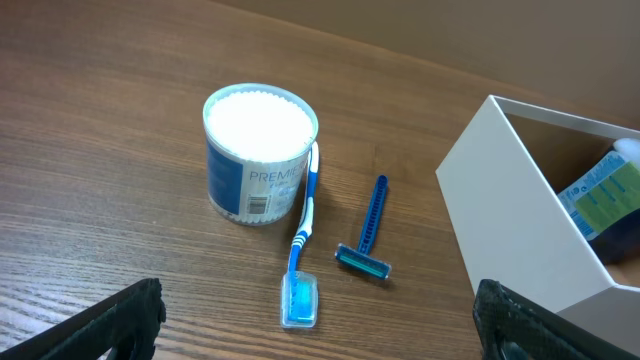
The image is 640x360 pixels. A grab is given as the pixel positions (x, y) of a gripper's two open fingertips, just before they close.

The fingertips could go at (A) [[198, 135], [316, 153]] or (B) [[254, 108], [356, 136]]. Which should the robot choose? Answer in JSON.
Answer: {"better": "A", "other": "slips"}

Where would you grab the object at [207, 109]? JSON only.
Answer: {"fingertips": [[197, 140], [316, 158]]}

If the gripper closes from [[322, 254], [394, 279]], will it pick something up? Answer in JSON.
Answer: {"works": true}

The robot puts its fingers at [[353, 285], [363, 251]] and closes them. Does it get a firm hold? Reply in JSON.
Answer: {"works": false, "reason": "blocked"}

